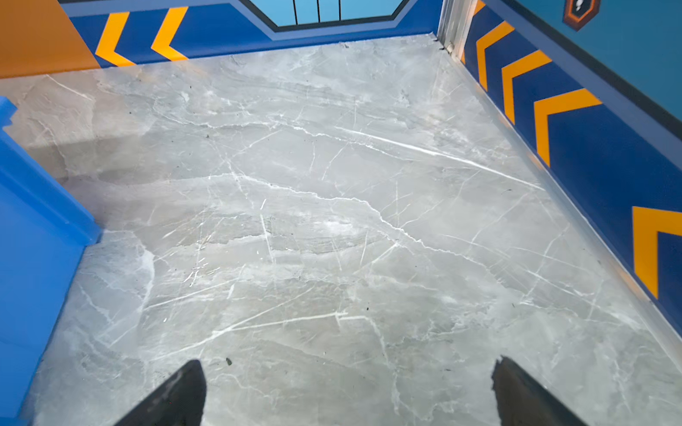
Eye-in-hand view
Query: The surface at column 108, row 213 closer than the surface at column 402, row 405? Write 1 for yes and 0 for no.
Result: 0
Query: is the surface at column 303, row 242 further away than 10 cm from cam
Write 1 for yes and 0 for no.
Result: 1
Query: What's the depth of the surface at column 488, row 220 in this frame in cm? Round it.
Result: 27 cm
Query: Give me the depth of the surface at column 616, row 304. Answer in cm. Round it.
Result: 22 cm
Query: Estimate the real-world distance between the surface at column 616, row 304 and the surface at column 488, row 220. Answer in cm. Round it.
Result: 11 cm
